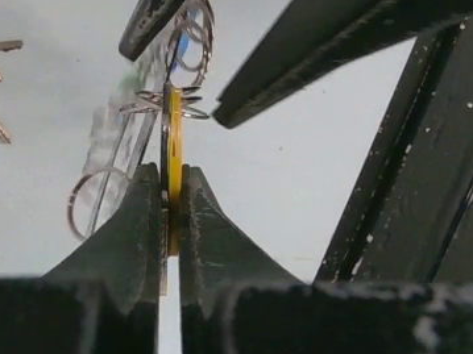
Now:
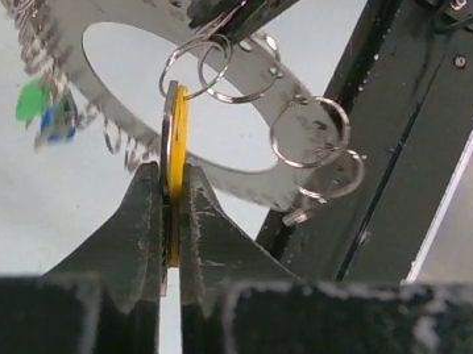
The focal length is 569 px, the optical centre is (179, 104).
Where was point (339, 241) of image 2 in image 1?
[443, 202]
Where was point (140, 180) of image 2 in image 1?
on the gripper
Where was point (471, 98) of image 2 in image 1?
out of view
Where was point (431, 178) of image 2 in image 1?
out of view
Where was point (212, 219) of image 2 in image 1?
on the gripper
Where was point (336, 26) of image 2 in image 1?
out of view
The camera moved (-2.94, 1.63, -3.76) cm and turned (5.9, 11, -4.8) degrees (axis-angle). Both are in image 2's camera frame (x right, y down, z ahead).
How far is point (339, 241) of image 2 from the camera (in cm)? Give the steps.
Match in image 1: (443, 202)
Lens distortion: small
With the camera's turn undone = (443, 202) rotated by (-5.9, -11, 4.8) degrees = (313, 272)
Shift in y = 272 - 241 = 31 px
Pixels from centre = 272 - 104 = 168 px
Depth = (focal length * move down - pixels from centre * move ahead) / shift = (569 * 1.63 - 168 * (-3.76)) / 31 = (927.47 - (-631.68)) / 31 = 1559.15 / 31 = 50.3 cm
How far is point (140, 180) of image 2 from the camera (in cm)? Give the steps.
Match in image 1: it moves with the camera, so can't triangulate
Estimated depth: about 12.7 cm
